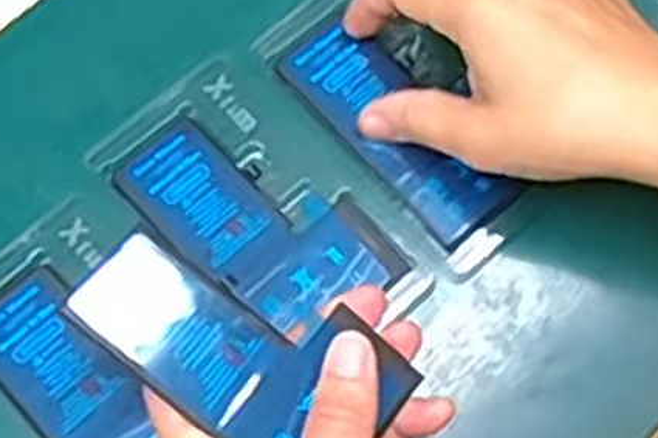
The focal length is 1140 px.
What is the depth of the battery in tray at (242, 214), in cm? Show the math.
Edge pixels: (172, 123), (389, 288)
Real span ≈ 10.4 cm
Span in pixels = √((389 - 172)² + (288 - 123)²) = 273 px
Depth = focal length × real span / span in pixels = 1140 × 10.4 / 273 = 43.4 cm
